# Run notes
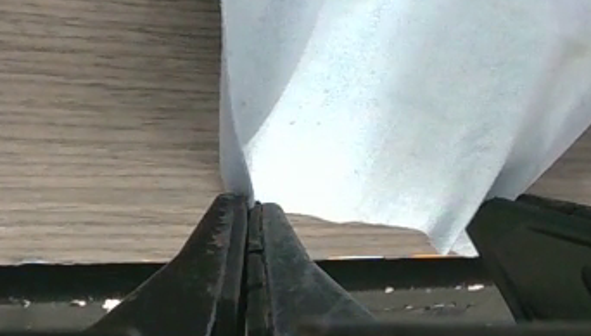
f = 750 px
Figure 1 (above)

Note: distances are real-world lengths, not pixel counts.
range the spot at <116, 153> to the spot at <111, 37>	2.9 cm
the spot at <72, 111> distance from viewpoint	15.3 cm
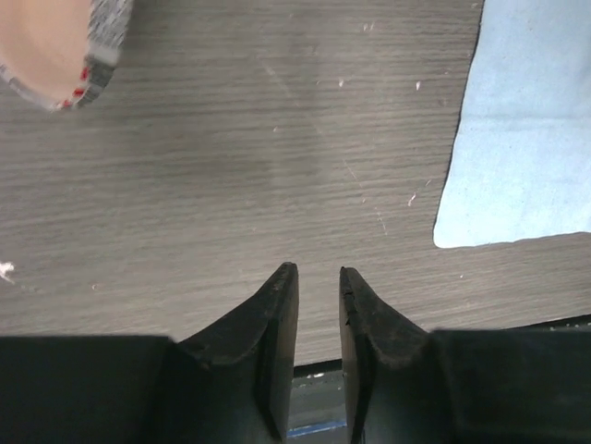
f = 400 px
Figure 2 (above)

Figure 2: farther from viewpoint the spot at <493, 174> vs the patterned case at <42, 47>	The spot at <493, 174>
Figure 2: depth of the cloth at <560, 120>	19.0 cm
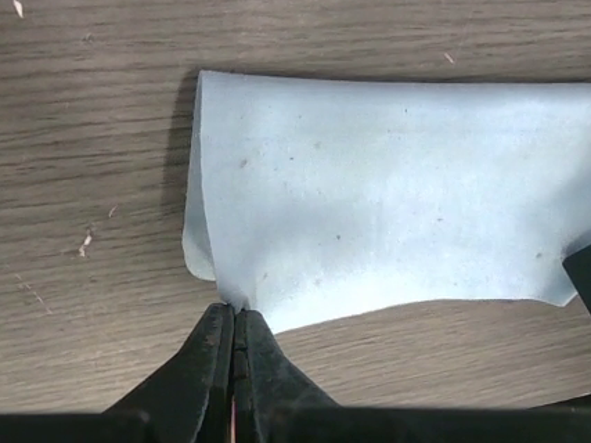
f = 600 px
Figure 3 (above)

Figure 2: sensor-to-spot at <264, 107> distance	16.3 cm
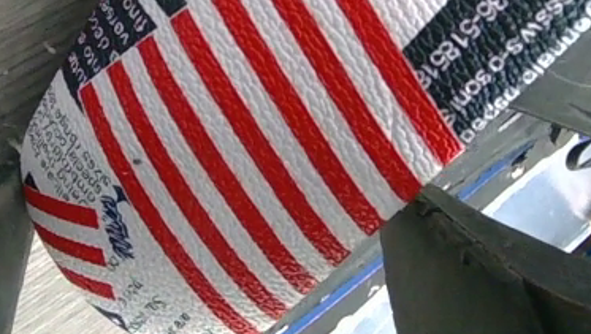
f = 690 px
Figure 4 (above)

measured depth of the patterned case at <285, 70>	9.0 cm
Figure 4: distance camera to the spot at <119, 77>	10.2 cm
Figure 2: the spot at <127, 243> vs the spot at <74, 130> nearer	The spot at <74, 130>
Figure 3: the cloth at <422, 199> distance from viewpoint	16.9 cm
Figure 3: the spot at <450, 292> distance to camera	19.3 cm
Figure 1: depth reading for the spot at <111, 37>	14.5 cm
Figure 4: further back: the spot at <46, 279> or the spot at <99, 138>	The spot at <46, 279>
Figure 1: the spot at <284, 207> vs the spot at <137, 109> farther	The spot at <284, 207>
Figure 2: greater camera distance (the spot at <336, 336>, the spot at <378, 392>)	The spot at <336, 336>
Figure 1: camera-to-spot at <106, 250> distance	18.0 cm
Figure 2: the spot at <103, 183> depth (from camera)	16.8 cm
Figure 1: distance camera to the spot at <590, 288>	18.4 cm
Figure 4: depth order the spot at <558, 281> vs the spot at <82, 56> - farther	The spot at <82, 56>
